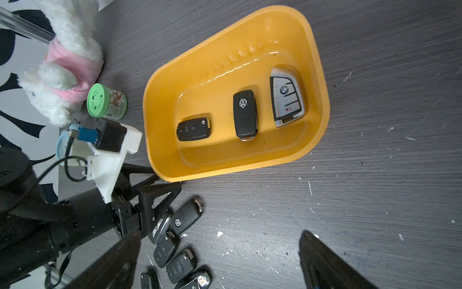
**If this photo is mirrored horizontally, which side of the silver BMW key at (288,100) will the black flip key at (194,128) be on, left or right?**
Right.

**Which direction, left or right from the camera's perspective, does the silver BMW key at (288,100) travel if someone pushes it directly away from the black flip key at (194,128)?**
Right.

